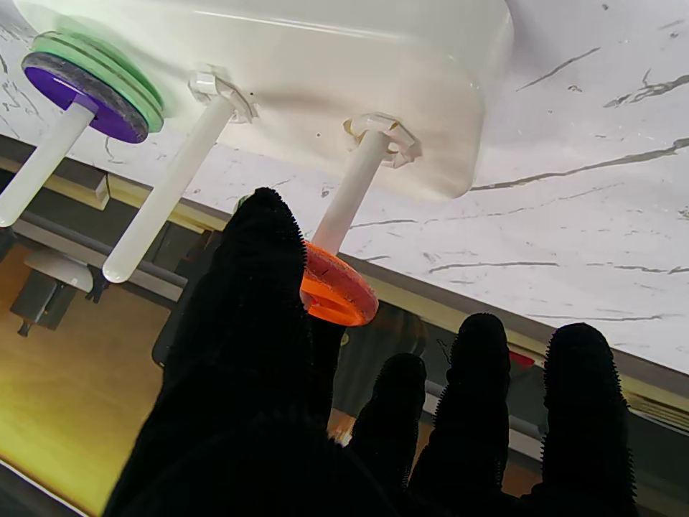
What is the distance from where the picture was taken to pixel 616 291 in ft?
0.79

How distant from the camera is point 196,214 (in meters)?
0.74

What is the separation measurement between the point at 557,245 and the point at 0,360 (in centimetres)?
91.5

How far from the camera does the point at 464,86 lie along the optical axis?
0.11m

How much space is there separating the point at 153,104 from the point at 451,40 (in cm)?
14.9

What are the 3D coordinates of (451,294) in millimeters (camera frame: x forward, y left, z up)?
(622, -173, -58)

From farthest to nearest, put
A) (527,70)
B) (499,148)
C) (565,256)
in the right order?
(565,256) → (499,148) → (527,70)

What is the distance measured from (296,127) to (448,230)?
0.452 ft

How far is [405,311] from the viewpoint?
633 mm

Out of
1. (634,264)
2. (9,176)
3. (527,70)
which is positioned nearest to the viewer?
(527,70)

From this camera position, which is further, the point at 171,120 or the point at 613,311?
the point at 613,311

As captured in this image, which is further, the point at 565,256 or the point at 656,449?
the point at 656,449

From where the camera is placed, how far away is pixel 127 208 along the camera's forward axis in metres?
0.78

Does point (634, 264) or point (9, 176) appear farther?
point (9, 176)

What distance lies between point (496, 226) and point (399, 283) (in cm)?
41.2

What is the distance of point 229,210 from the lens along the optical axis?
0.46m

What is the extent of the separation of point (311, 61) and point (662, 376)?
673 millimetres

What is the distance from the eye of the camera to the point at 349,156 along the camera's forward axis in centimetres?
17.2

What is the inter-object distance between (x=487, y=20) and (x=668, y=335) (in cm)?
26.4

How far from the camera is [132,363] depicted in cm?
69.4

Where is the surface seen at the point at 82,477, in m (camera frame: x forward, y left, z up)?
(0.648, 0.433, -0.362)

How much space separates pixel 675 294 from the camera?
0.21 m

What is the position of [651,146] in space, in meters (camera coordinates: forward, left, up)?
(0.140, -0.113, 0.041)
